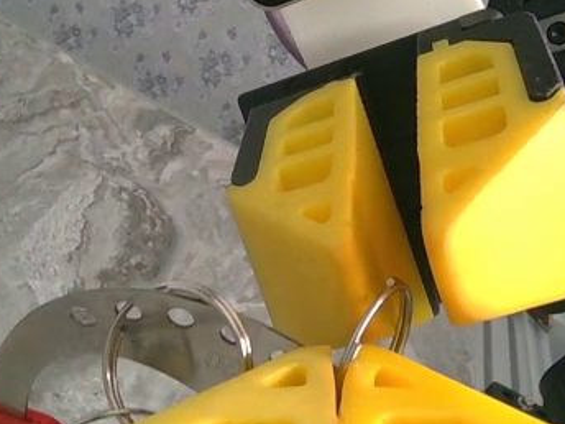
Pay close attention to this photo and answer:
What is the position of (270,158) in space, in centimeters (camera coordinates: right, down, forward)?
(-0.2, -1.0, 12.5)

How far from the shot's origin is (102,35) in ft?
2.49

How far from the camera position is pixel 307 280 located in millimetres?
104

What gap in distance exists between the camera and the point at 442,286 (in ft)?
0.29

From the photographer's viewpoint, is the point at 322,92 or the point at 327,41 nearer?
the point at 322,92

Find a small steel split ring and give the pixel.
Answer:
[378,304]

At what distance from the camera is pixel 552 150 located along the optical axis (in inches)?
3.81

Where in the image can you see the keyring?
[128, 324]

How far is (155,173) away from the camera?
0.60m

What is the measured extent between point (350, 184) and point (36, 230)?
1.421 feet

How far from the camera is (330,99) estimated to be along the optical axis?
0.451 feet

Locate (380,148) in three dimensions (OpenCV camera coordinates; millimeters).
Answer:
(25, -16, 162)

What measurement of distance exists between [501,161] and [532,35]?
1.74 inches

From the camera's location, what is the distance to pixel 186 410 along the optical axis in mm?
76

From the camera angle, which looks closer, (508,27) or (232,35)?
(508,27)

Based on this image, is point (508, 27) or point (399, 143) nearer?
point (508, 27)

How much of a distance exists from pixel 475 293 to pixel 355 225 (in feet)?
0.07

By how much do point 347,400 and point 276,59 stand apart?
2.194ft

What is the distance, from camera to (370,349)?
88 mm
